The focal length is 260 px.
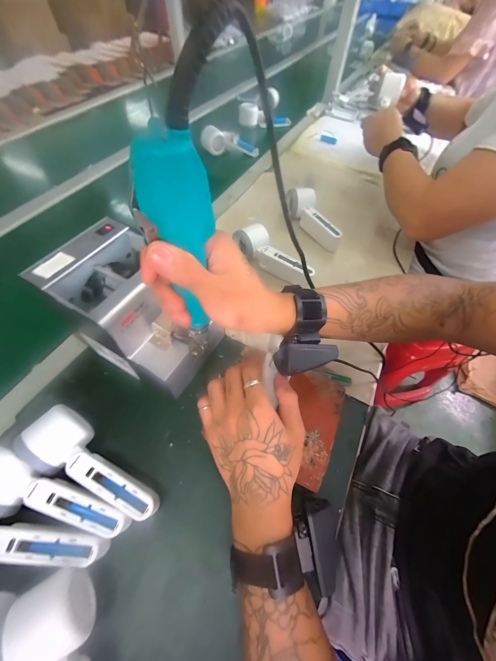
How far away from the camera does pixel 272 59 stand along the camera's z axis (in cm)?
157.0

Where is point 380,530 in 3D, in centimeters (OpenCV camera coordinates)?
(18.9, 28.4, 36.6)

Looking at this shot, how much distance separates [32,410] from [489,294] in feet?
1.748

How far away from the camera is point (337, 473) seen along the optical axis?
0.318 metres

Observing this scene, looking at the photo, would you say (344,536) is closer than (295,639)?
No

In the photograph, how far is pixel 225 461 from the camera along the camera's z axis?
25.9cm

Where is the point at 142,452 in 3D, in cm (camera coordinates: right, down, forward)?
(-13.0, 15.1, 31.8)

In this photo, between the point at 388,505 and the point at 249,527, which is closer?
the point at 249,527

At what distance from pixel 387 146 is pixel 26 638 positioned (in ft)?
2.619

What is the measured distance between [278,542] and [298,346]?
0.571 feet

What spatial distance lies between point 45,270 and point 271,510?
1.073ft

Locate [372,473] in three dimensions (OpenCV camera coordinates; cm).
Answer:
(20.2, 23.3, 41.8)

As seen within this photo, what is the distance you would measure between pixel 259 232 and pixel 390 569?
1.787 feet

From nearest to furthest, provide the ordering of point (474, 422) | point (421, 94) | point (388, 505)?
1. point (388, 505)
2. point (421, 94)
3. point (474, 422)

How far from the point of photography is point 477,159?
0.400 meters

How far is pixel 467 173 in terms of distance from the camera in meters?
0.416

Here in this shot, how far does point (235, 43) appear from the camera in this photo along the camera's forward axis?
1358 millimetres

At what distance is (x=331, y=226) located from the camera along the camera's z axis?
505mm

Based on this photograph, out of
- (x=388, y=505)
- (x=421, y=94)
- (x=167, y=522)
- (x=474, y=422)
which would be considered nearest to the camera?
(x=167, y=522)

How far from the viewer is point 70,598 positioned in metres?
0.223

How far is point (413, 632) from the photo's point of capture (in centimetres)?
31.3

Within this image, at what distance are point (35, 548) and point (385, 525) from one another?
1.369 ft

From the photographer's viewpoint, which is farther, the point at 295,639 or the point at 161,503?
the point at 161,503
